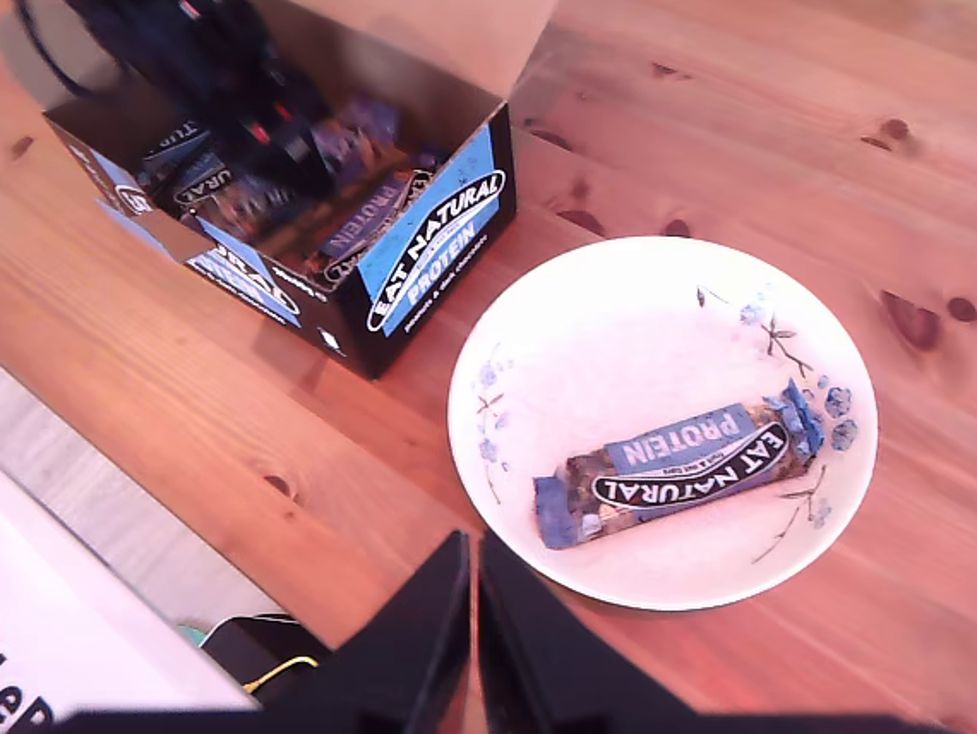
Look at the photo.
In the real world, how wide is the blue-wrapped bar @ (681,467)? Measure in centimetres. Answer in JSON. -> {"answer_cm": 3.9}
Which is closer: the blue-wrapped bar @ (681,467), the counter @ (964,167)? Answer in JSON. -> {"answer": "blue-wrapped bar"}
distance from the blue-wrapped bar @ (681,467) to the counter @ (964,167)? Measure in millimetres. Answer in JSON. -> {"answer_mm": 266}
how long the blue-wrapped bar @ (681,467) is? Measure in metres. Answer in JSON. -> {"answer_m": 0.135}
